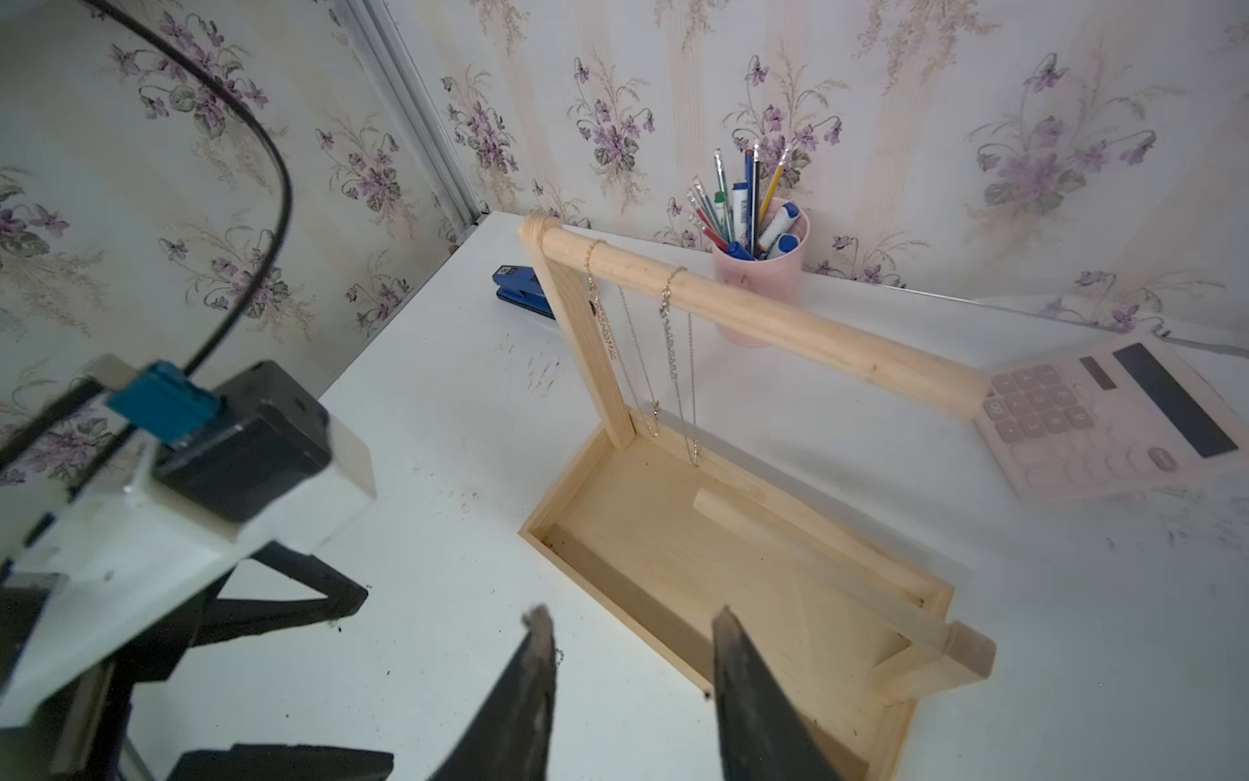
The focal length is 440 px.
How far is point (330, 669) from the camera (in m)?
0.385
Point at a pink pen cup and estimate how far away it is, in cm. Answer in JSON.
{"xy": [769, 278], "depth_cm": 41.3}
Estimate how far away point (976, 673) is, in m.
0.189
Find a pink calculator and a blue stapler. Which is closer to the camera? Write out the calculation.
Pink calculator: pixel (1108, 418), depth ~ 35.6 cm
Blue stapler: pixel (514, 278), depth ~ 57.2 cm
Compare the depths: 35.6 < 57.2
Closer to the camera: pink calculator
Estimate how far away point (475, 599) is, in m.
0.396
